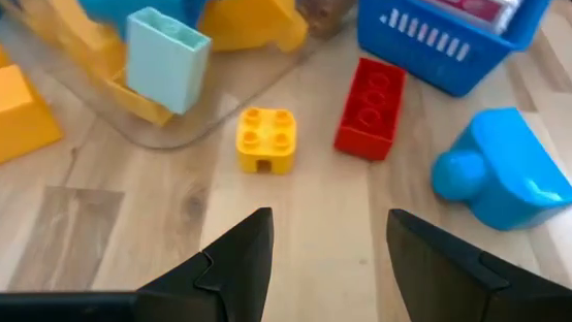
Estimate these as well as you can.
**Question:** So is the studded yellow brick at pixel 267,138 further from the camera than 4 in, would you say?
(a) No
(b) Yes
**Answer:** (b)

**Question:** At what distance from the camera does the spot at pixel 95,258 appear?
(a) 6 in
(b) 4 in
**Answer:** (a)

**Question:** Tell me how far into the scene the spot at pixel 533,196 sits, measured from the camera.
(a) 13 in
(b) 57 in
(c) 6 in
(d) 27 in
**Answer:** (c)

